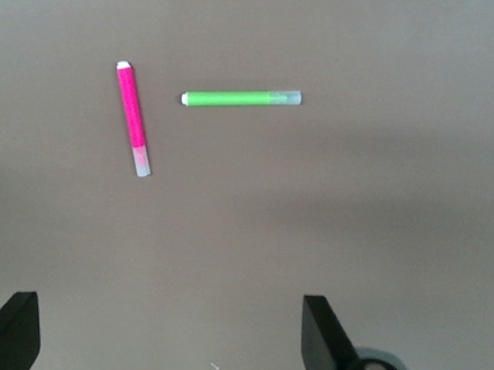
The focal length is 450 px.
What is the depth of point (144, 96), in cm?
51.2
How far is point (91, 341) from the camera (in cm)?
59.4
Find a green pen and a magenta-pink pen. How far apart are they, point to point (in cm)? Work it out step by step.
Green pen: at (193, 98), depth ≈ 50.5 cm
Magenta-pink pen: at (125, 77), depth ≈ 49.6 cm
Gap across the image ≈ 7.7 cm
Depth gap = 50.5 − 49.6 = 0.9 cm
Total distance = √(gap across the image² + depth gap²) = √(7.7² + 0.9²) = 7.8 cm
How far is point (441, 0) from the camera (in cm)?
48.0
